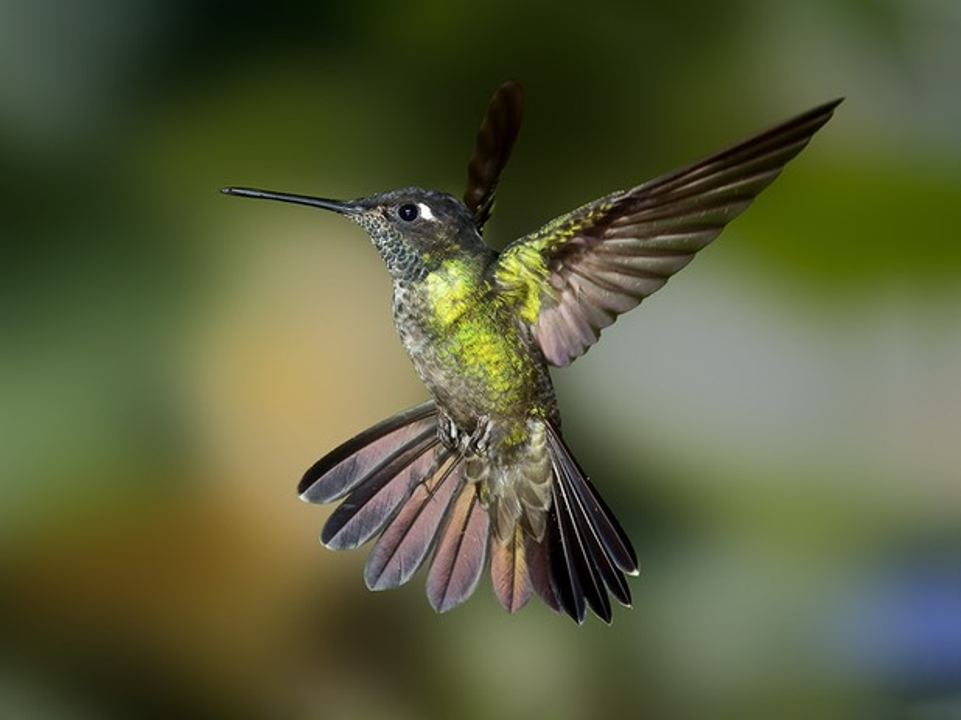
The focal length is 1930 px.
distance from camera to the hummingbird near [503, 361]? Around 38.9 cm.
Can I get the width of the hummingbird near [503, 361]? Around 12.8 cm.
